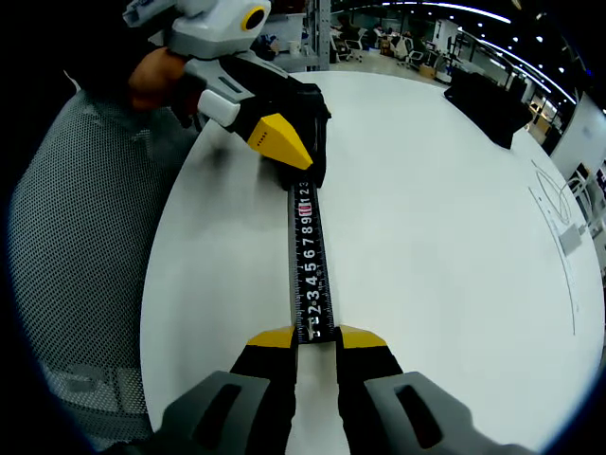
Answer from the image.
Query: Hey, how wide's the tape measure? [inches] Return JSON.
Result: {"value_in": 0.9}
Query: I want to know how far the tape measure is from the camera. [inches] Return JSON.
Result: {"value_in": 4.6}
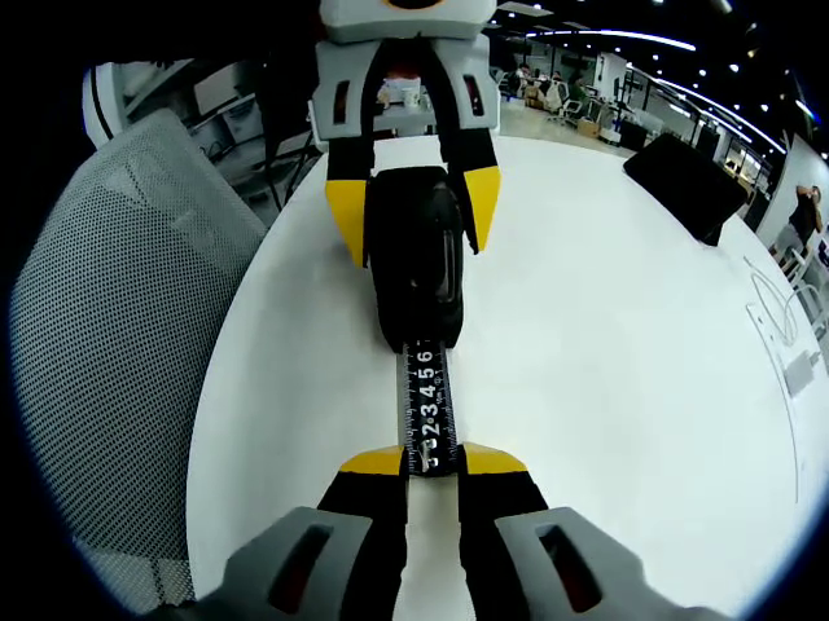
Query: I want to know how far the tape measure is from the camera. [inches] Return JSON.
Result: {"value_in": 5.2}
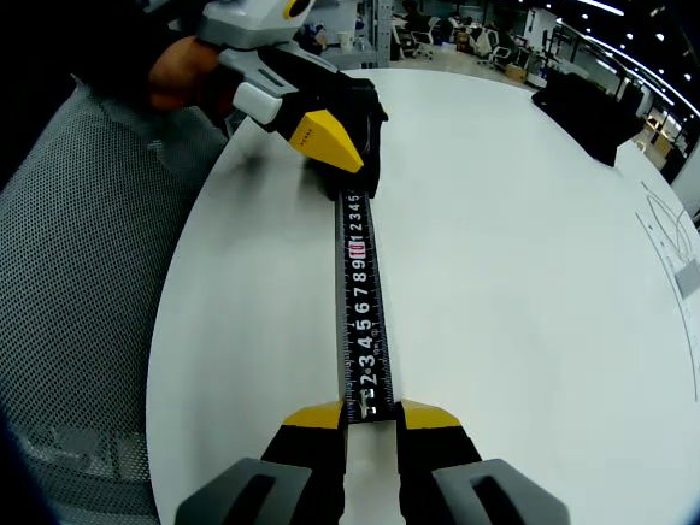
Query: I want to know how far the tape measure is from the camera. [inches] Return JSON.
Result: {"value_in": 4.5}
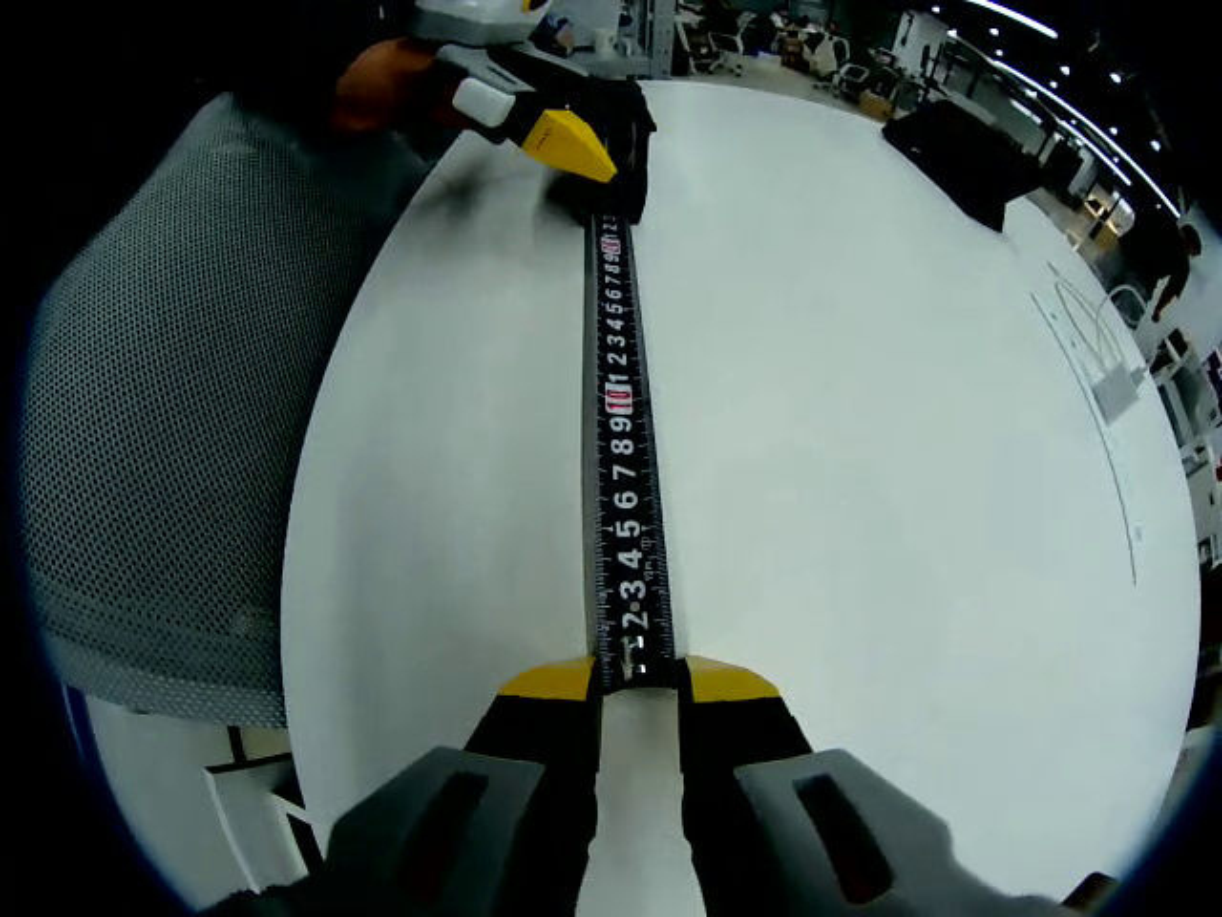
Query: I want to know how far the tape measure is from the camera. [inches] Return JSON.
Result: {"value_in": 5.0}
